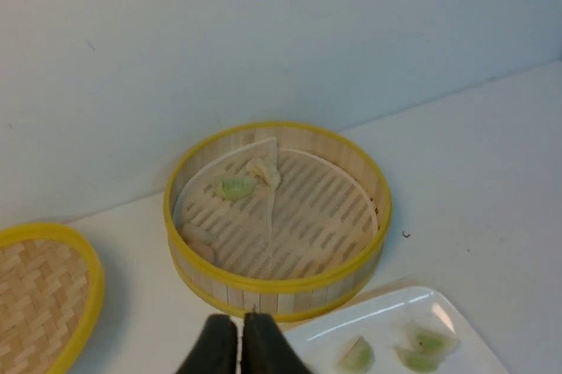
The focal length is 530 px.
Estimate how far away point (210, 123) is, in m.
0.664
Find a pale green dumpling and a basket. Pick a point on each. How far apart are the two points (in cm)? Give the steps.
Pale green dumpling: at (357, 362), depth ≈ 53.0 cm
Basket: at (286, 262), depth ≈ 58.8 cm
Offset across the image ≈ 11.3 cm
Depth offset = 58.8 - 53.0 = 5.8 cm
Total distance = sqrt(offset across the image^2 + depth offset^2) = sqrt(11.3^2 + 5.8^2) = 12.7 cm
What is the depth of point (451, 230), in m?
0.646
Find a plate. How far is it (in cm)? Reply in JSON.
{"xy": [375, 319], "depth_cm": 56.3}
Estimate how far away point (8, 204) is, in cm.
63.0
